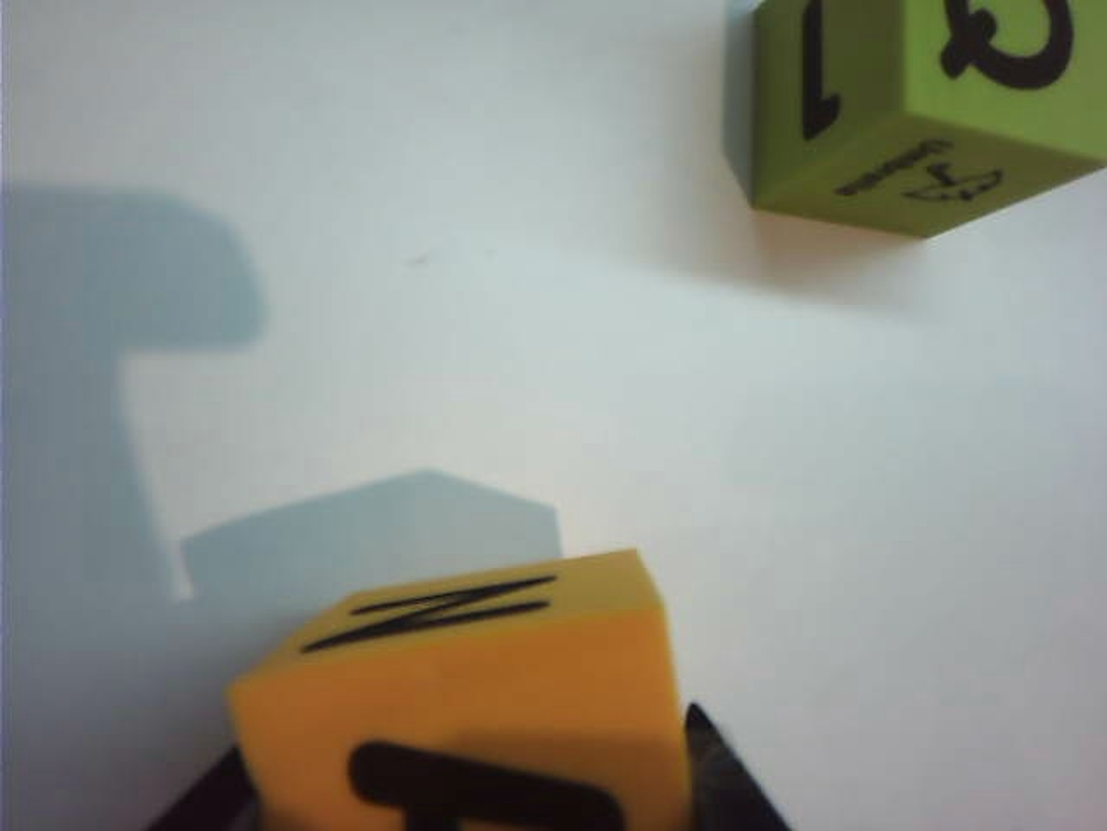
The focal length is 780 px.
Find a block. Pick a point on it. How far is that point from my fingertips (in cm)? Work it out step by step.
Where the fingertips would meet: at (491, 732), depth ~ 9.5 cm
Block: at (505, 696), depth ~ 8.6 cm
Ahead = object depth - fingertip depth = 8.6 - 9.5 = -0.9 cm
Right of the fingertips ~ 0.2 cm
Down from the fingertips ~ -0.8 cm
Straight-line distance = sqrt(ahead**2 + right**2 + down**2) = sqrt((-0.9)**2 + 0.2**2 + (-0.8)**2) = 1.2 cm
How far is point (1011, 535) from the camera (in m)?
0.20
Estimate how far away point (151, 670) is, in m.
0.14
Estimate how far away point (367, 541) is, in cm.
15.0
